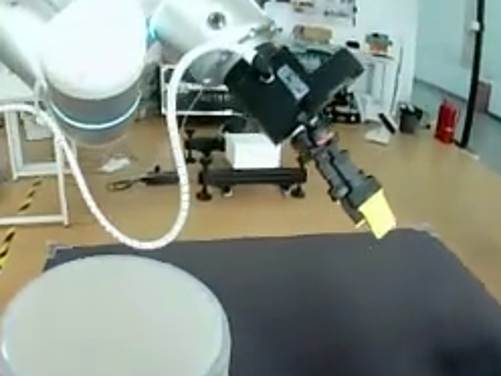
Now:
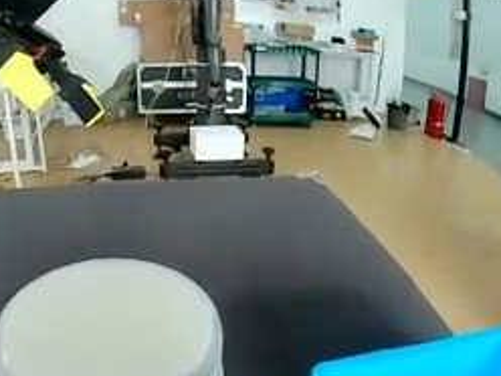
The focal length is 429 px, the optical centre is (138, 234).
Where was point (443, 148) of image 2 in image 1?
[453, 153]
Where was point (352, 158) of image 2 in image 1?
[369, 163]
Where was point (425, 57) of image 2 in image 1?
[435, 62]
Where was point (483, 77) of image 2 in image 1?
[489, 81]
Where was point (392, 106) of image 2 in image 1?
[405, 110]
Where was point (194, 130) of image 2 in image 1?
[231, 138]
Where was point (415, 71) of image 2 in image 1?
[424, 74]
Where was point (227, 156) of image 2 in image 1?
[263, 165]
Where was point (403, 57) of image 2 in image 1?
[413, 61]
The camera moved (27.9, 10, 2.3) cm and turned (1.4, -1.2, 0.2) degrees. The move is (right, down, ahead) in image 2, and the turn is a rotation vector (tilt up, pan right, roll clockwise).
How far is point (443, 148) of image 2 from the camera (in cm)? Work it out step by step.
Match in image 1: (453, 153)
Lens distortion: too large to triangulate
Depth by eye ≈ 324.3 cm
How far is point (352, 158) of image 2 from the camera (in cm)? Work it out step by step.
Match in image 1: (369, 163)
Lens distortion: too large to triangulate
Depth by eye ≈ 297.8 cm
